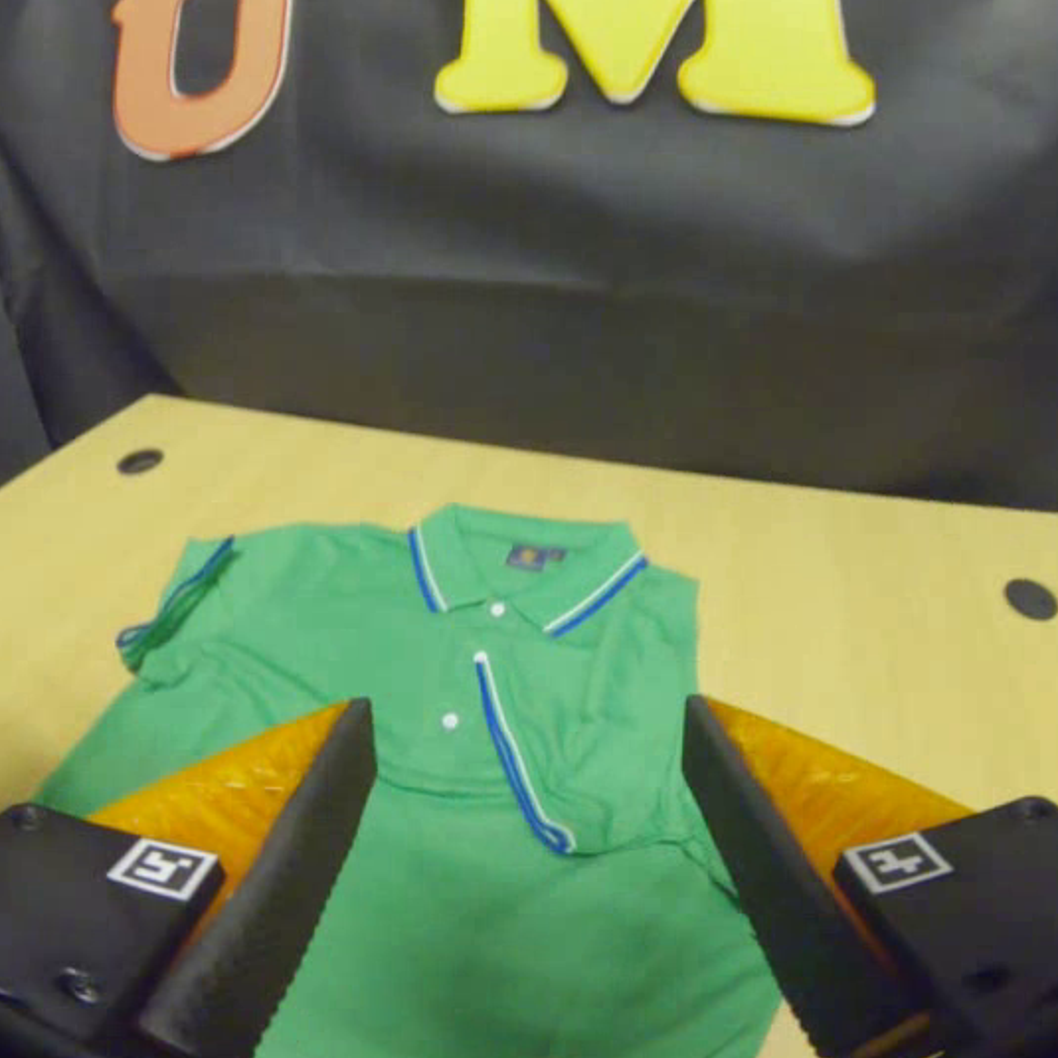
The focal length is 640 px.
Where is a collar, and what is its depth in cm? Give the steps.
Position in the image: (461, 538)
Opposite edges: (413, 560), (627, 584)
Apparent size = √((627 − 413)² + (584 − 560)²) = 215 px
Actual size ≈ 15.8 cm
Depth = focal length × actual size / apparent size = 640 × 15.8 / 215 = 47.0 cm
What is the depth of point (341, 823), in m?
0.107
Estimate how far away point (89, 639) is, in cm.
35.7
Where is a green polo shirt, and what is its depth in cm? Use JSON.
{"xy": [548, 792], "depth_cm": 27.4}
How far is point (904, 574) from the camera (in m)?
0.432
